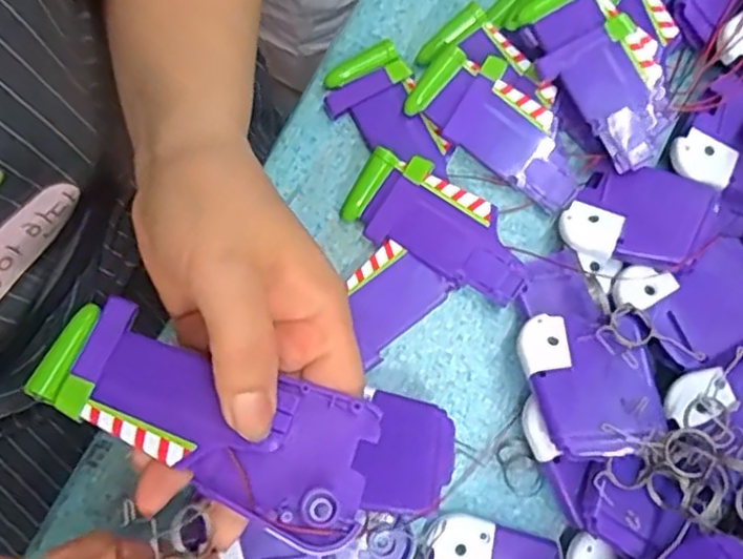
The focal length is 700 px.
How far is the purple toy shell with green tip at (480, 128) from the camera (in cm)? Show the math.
Edges: (418, 79), (576, 189)
Real size ≈ 9.2 cm
Size in pixels = √((576 − 418)² + (189 − 79)²) = 193 px
Distance from the camera = focal length × real size ÷ size in pixels = 700 × 9.2 ÷ 193 = 33.4 cm
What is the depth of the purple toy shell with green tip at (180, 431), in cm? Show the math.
Edges: (51, 345), (360, 520)
Real size ≈ 12.5 cm
Size in pixels = √((360 − 51)² + (520 − 345)²) = 355 px
Distance from the camera = focal length × real size ÷ size in pixels = 700 × 12.5 ÷ 355 = 24.6 cm
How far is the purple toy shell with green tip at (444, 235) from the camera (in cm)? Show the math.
Edges: (353, 186), (525, 275)
Real size ≈ 9.1 cm
Size in pixels = √((525 − 353)² + (275 − 186)²) = 194 px
Distance from the camera = focal length × real size ÷ size in pixels = 700 × 9.1 ÷ 194 = 32.8 cm
